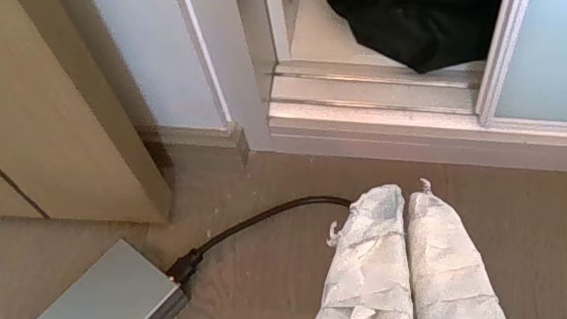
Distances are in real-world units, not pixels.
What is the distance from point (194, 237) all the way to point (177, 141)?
0.413 feet

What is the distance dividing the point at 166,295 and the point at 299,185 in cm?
23.3

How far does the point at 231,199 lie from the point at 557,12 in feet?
1.489

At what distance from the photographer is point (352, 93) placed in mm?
812

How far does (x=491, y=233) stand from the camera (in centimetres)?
76.1

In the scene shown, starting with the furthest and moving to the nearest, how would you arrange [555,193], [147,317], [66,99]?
1. [555,193]
2. [147,317]
3. [66,99]

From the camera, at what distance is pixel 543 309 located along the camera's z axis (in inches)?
27.61

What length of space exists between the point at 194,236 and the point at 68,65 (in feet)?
1.067

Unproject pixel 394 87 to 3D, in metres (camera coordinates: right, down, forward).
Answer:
(0.147, -0.093, 0.809)

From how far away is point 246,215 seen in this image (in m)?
0.815

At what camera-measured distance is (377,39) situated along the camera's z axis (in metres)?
0.776

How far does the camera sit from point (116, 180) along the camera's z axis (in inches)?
27.50

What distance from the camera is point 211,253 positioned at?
0.790 m

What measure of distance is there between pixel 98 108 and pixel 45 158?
0.372 ft

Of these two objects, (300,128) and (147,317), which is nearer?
(147,317)

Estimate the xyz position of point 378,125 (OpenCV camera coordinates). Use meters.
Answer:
(0.123, -0.042, 0.787)

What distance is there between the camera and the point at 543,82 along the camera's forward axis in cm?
68.2

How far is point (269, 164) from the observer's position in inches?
33.54

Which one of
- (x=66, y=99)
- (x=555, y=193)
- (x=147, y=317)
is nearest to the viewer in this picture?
(x=66, y=99)

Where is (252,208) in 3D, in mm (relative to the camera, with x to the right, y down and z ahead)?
(-39, 66, 819)

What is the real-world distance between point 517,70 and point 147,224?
1.632 feet

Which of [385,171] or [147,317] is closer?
[147,317]

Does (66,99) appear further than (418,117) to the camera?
No
